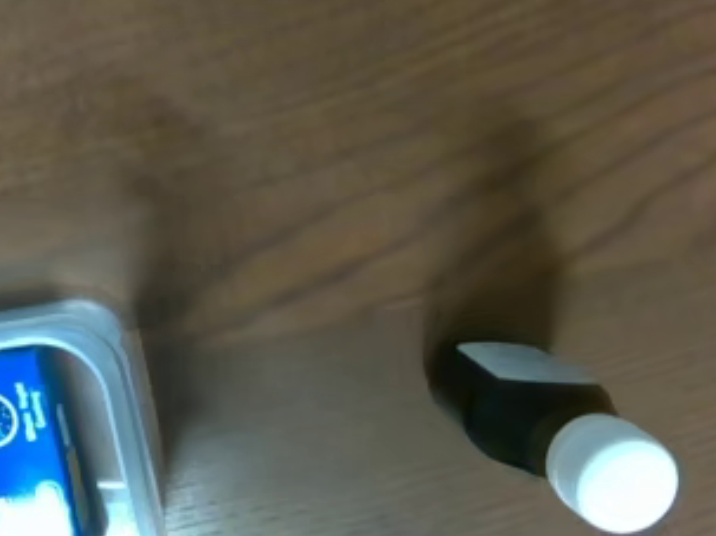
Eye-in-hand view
pixel (64, 475) to pixel (197, 102) dist (inches): 6
farther of pixel (64, 475) and pixel (461, 265): pixel (461, 265)
d(pixel (372, 197), pixel (641, 378)) (inches): 5
measured depth of pixel (197, 102) (inches): 12
pixel (76, 485) camera distance (inches): 11
pixel (76, 485) / pixel (617, 173) distance (inches): 10
